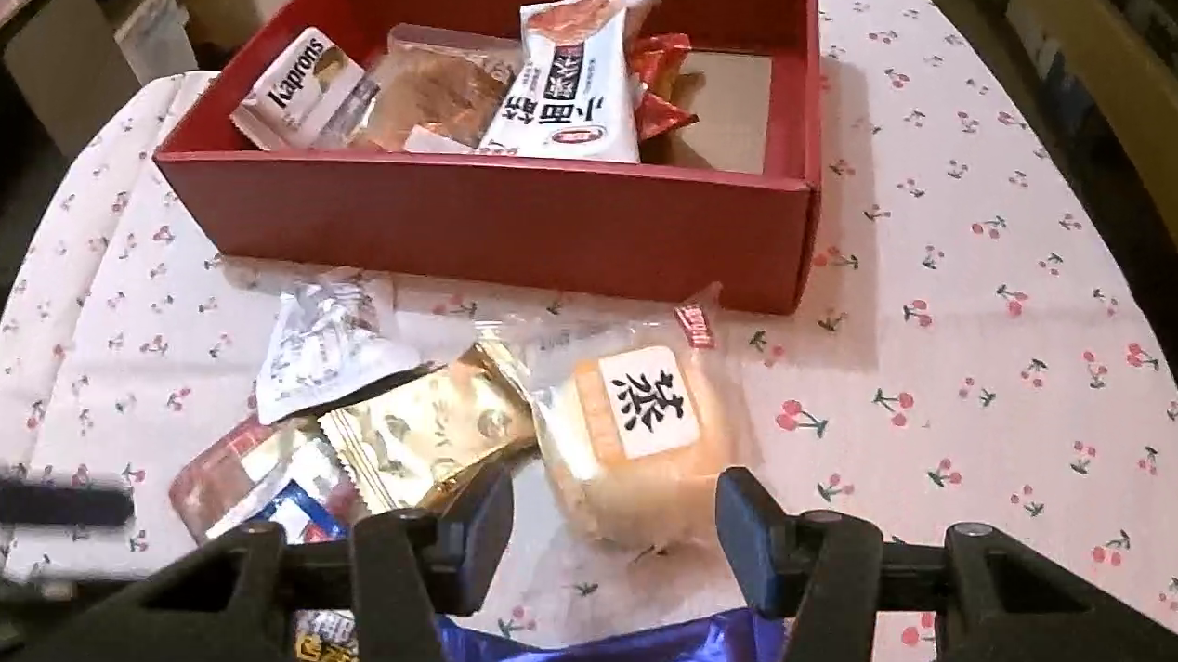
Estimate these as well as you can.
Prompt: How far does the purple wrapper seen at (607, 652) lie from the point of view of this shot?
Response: Looks like 190 mm.

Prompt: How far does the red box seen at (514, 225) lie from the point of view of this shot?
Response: Looks like 246 mm.

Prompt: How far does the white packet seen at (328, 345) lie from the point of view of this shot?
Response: Looks like 250 mm.

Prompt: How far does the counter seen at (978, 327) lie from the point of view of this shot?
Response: Looks like 250 mm.

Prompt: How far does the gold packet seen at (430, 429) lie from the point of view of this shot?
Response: Looks like 232 mm.

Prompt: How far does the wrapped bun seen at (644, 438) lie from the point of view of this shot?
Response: Looks like 195 mm.

